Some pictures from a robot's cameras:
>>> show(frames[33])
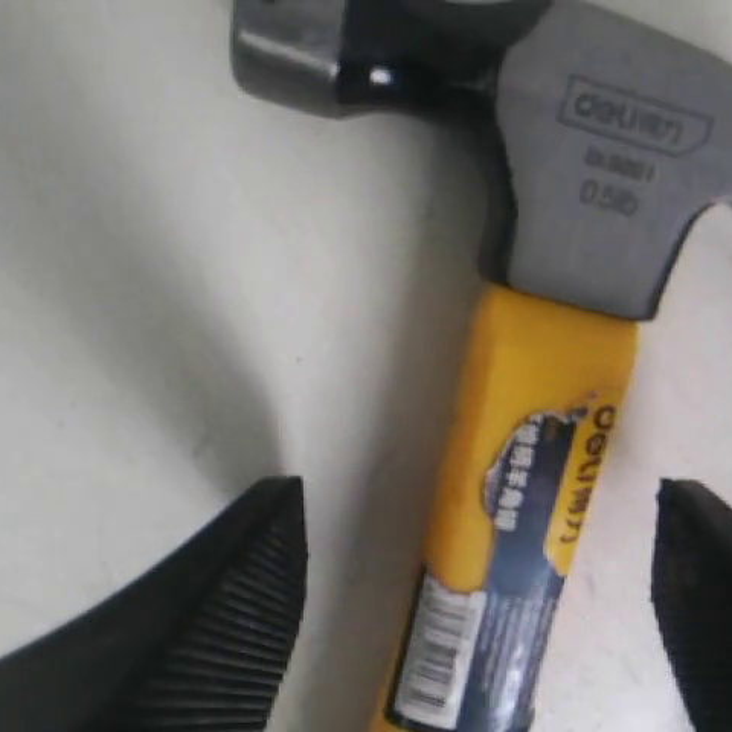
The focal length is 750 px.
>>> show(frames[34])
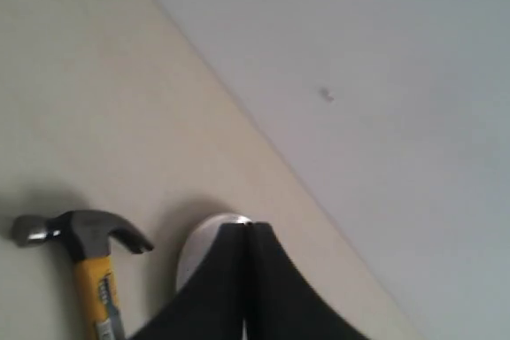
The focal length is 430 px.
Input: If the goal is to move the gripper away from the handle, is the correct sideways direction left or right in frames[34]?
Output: right
